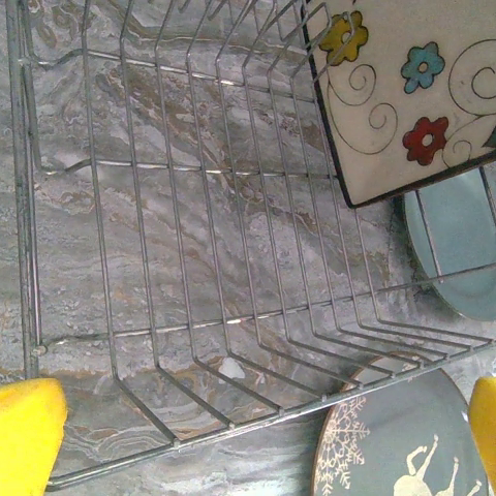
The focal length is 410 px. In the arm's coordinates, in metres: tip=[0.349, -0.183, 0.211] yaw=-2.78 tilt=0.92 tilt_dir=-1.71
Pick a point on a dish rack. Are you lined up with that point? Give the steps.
Dish rack: at (185, 311)
Spot straight below the gripper: (99, 392)
Error right in the image: about 0.052 m
Error up in the image: about 0.055 m
Image right, in the arm's axes = (cos(yaw), sin(yaw)) = (cos(-2.78), sin(-2.78)) = (-0.935, -0.354)
Image up, in the arm's axes = (-sin(yaw), cos(yaw)) = (0.354, -0.935)
Move = error right * image right + error up * image up = 0.052 * (-0.935, -0.354) + 0.055 * (0.354, -0.935) = (-0.029, -0.070) m
Goal = tip + move = (0.349, -0.183) + (-0.029, -0.070) = (0.320, -0.253) m
Length of the move = sqrt((-0.029)^2 + (-0.070)^2) = 0.076 m
Lined up (within 0.02 m)? 0.076 >= 0.02, so no
